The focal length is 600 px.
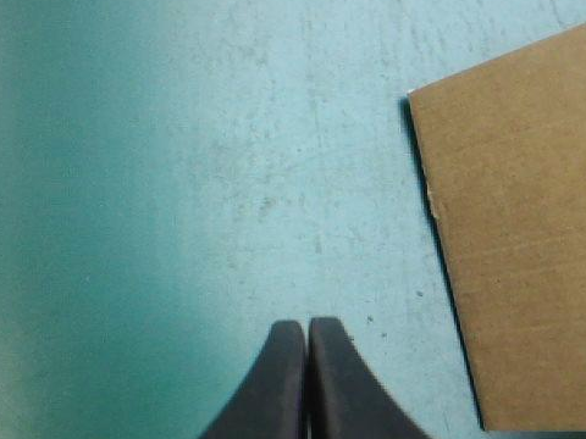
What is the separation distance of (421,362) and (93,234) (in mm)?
167

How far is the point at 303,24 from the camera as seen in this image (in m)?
0.315

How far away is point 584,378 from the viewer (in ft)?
0.838

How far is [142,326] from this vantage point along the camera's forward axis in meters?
0.276

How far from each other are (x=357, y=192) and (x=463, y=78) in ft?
0.245

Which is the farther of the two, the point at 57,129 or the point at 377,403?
the point at 57,129

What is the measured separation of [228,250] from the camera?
0.946ft

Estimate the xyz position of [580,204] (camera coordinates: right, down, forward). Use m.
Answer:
(0.119, -0.006, 0.250)

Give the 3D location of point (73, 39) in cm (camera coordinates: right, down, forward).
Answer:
(-10.5, -8.7, 29.2)

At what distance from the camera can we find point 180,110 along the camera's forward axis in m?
0.296

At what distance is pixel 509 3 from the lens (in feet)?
1.115

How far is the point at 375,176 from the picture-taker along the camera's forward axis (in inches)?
12.10

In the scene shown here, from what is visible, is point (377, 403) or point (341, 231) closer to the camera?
point (377, 403)

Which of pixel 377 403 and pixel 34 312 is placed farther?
pixel 34 312

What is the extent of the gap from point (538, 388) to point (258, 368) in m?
0.217

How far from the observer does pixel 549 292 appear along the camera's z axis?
0.863 feet

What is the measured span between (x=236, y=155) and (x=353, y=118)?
6.4 cm

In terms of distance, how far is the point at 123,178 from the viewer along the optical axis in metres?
0.285

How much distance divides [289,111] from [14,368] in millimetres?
173

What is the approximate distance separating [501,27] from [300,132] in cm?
13.3

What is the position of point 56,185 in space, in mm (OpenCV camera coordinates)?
(-108, -16, 280)
